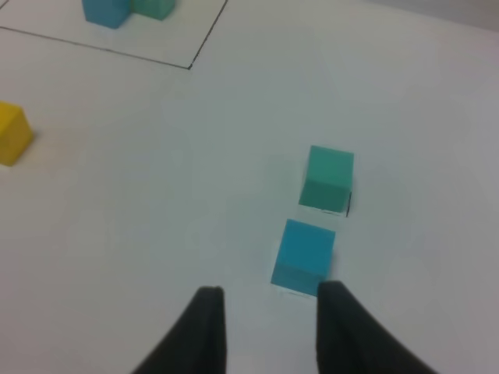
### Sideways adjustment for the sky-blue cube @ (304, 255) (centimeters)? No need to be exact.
Right 4cm.

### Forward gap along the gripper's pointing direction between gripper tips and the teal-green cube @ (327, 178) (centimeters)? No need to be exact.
28cm.

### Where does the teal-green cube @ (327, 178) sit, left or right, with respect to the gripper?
Right.

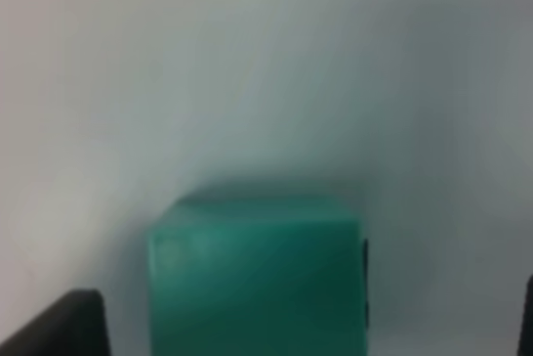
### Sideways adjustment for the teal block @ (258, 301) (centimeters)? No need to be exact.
Left 1cm.

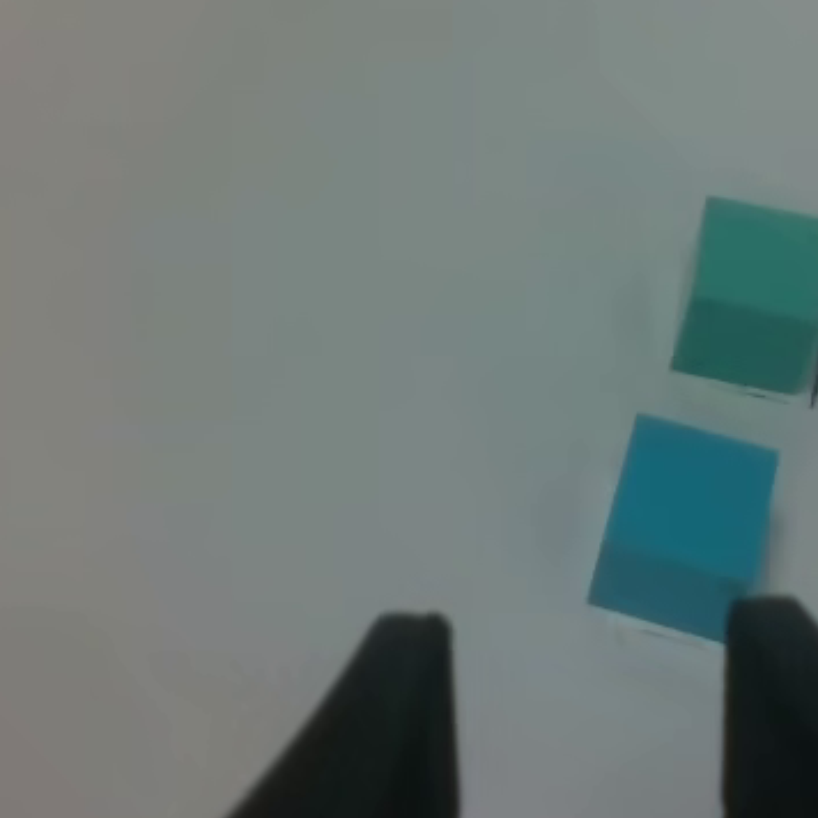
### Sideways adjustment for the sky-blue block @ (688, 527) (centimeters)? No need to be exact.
Right 4cm.

